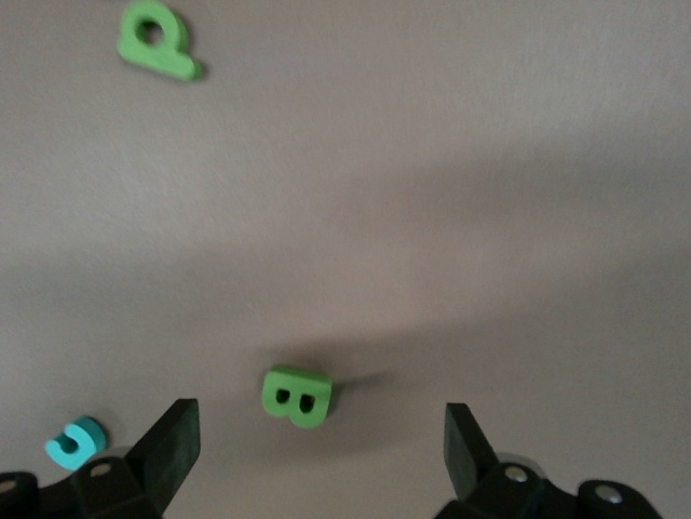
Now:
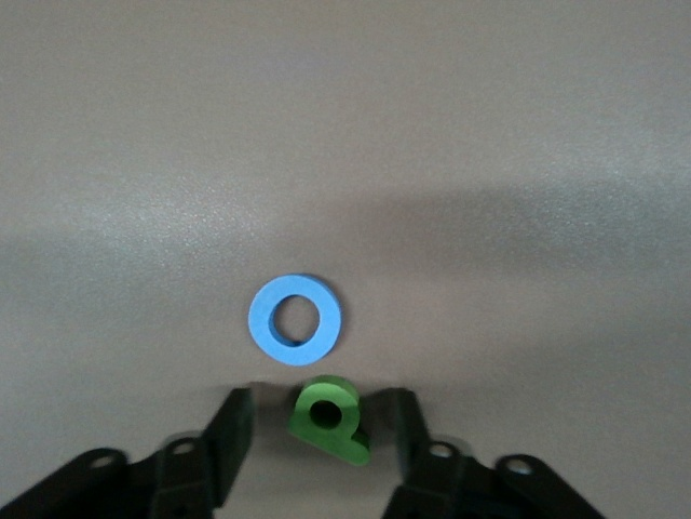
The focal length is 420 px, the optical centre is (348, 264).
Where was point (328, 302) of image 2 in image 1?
out of view
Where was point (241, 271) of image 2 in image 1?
out of view
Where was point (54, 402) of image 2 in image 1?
out of view
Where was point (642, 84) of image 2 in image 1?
out of view
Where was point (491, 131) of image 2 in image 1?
out of view
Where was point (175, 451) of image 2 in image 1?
on the gripper
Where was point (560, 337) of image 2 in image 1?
out of view
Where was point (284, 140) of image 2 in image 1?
out of view
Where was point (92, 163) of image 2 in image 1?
out of view
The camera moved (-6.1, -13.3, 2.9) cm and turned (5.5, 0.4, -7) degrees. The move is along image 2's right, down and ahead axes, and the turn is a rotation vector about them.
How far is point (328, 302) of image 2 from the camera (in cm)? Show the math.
In image 1: out of view, so can't triangulate
Depth ≈ 14.6 cm
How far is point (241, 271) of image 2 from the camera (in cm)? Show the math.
In image 1: out of view, so can't triangulate
Depth ≈ 15.4 cm
